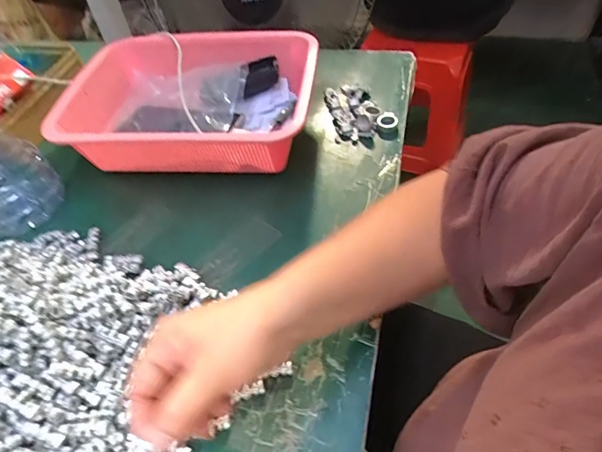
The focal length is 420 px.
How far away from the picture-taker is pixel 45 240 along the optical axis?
18.05 inches

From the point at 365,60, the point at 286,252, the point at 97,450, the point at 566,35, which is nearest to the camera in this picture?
the point at 97,450

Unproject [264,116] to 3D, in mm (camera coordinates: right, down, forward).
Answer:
(-48, -142, 538)

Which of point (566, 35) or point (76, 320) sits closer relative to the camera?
point (76, 320)

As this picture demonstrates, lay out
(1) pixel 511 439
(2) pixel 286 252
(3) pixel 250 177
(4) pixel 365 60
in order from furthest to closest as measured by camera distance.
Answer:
(4) pixel 365 60 > (3) pixel 250 177 > (2) pixel 286 252 > (1) pixel 511 439

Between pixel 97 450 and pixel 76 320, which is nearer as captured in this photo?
pixel 97 450

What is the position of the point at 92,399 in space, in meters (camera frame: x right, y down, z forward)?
(-0.166, 0.138, 0.331)

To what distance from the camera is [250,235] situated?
0.441 m

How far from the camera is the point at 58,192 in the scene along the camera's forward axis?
1.672 ft

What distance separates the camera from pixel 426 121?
1332 mm

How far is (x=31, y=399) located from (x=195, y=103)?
1.279 feet

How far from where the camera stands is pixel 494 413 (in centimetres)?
23.7

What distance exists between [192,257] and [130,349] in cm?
11.2

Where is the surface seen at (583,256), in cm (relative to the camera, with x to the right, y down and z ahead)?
(15.2, 1.6, 22.4)

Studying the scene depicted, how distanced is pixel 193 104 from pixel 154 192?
14.9 centimetres

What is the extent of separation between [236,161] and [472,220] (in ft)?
0.880

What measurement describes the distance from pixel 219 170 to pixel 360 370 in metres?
0.277

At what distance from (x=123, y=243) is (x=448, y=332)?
397 mm

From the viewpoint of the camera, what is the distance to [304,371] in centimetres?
34.5

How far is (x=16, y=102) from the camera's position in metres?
0.540

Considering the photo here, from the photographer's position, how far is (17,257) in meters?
0.427

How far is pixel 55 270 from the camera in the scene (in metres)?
0.398

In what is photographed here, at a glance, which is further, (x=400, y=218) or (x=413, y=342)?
(x=413, y=342)
